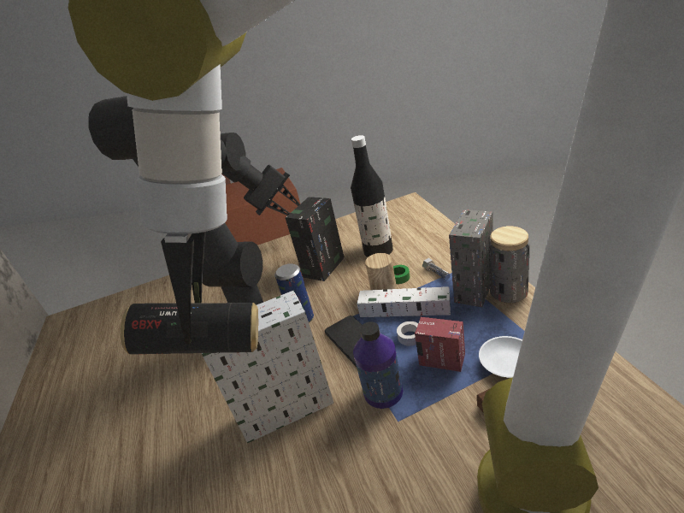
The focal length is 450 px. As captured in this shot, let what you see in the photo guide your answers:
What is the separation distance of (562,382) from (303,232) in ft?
2.306

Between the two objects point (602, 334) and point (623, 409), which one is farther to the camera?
point (623, 409)

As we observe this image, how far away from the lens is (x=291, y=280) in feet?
2.983

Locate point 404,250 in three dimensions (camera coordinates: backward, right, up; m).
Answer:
(-1.139, 0.158, 0.014)

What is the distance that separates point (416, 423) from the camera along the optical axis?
72.5cm

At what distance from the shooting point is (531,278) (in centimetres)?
238.8

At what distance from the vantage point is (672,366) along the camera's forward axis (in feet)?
5.877

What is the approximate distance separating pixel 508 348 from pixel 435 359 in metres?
0.133

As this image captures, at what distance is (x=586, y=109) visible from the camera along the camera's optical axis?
0.317 meters

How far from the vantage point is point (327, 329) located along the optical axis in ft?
3.083

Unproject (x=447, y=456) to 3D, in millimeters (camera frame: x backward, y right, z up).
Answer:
(-670, 156, -295)

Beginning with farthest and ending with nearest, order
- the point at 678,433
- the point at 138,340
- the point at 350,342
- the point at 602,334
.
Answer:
the point at 350,342
the point at 678,433
the point at 138,340
the point at 602,334

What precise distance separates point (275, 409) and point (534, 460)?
1.371 feet

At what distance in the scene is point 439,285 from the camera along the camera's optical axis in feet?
3.281

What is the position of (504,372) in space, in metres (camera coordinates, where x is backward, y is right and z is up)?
(-0.769, 0.275, -0.197)

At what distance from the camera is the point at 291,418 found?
76.8 centimetres

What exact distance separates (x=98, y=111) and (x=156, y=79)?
35.6cm

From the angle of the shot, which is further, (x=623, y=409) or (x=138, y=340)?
(x=623, y=409)

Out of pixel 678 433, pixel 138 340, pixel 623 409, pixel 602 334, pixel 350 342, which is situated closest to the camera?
pixel 602 334

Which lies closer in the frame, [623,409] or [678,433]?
[678,433]

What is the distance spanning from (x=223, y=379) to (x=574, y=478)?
1.538 ft

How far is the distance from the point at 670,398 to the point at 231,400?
2.174 feet

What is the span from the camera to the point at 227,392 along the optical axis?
2.268ft
